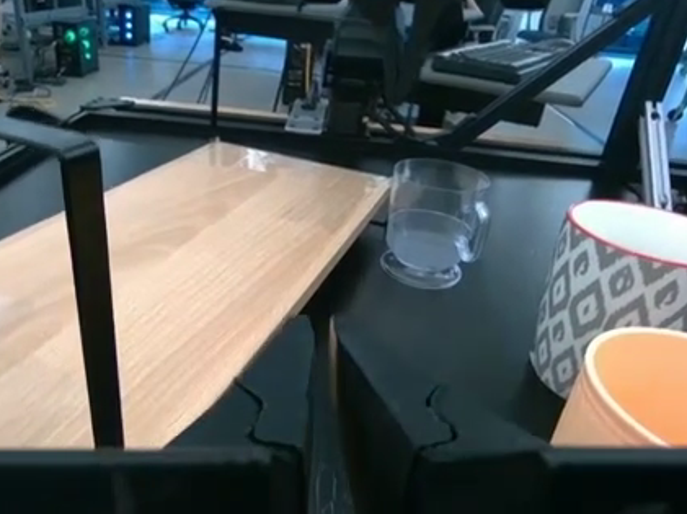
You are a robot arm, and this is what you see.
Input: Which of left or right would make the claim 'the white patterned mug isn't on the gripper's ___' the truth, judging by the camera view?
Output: Left
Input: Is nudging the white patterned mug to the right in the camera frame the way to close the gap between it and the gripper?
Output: No
